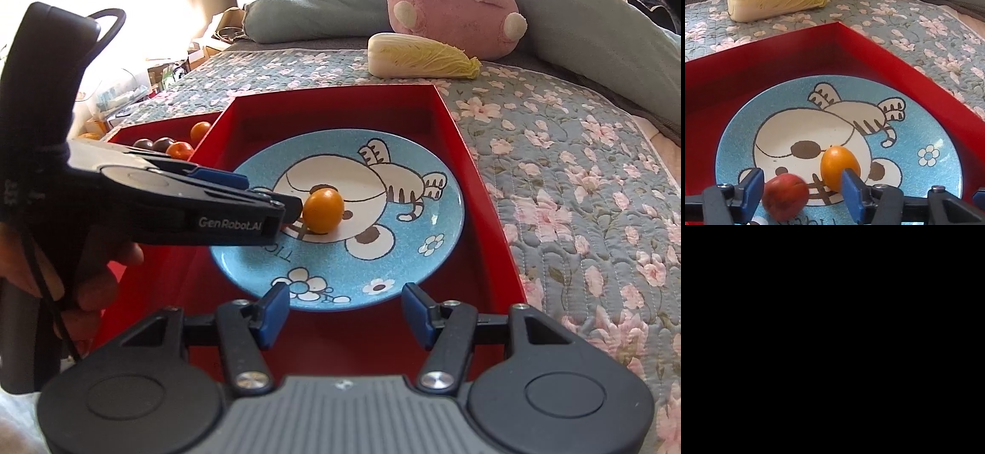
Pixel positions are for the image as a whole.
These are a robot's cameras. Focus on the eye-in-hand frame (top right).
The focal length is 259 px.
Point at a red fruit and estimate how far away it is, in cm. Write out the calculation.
Location: (786, 197)
Edges: (769, 180), (800, 211)
Size in the image = √((800 - 769)² + (211 - 180)²) = 44 px
Actual size ≈ 3.1 cm
Distance from the camera = focal length × actual size / size in the image = 259 × 3.1 / 44 = 18.2 cm
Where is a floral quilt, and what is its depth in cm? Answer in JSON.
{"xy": [958, 59], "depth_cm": 38.7}
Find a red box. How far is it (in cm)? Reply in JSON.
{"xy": [838, 36], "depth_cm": 31.7}
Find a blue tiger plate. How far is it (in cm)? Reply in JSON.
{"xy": [924, 136], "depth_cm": 22.9}
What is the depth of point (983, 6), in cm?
58.3
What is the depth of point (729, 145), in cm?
20.6
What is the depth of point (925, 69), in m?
0.36
